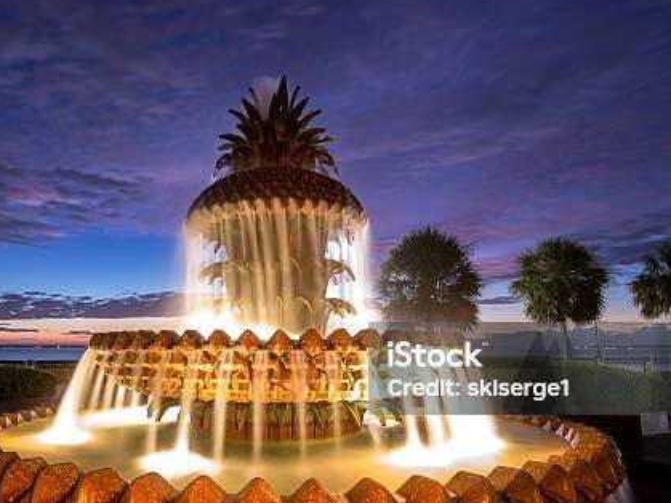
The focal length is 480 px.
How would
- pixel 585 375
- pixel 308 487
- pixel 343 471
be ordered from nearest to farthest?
pixel 308 487 < pixel 343 471 < pixel 585 375

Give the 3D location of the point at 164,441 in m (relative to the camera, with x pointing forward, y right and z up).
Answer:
(6.65, -2.46, -2.73)

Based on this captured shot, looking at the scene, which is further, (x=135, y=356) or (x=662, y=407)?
(x=662, y=407)

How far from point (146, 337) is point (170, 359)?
436 millimetres

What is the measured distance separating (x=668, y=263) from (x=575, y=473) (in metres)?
47.3

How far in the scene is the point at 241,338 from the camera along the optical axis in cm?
564

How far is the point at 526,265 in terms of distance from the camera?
39486mm

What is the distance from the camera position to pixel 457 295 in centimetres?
3893

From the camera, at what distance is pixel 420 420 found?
354 inches

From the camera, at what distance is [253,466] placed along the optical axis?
5454mm

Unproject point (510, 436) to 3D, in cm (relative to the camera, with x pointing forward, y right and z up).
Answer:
(786, 268, -289)

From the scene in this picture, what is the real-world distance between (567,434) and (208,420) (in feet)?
17.6

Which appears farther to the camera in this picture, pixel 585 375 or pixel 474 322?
pixel 474 322

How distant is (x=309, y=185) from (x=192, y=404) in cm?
394

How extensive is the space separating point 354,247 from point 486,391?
16.8 metres

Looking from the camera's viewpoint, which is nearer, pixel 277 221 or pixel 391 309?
pixel 277 221

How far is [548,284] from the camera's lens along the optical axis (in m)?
38.1

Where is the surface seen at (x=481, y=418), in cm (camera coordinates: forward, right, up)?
(926, 265, -311)

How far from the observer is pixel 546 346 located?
114ft

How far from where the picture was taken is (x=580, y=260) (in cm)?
3799

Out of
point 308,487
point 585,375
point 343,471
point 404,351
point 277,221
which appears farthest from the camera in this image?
point 585,375

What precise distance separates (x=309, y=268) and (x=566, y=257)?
34.7 metres

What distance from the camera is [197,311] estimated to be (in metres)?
8.56
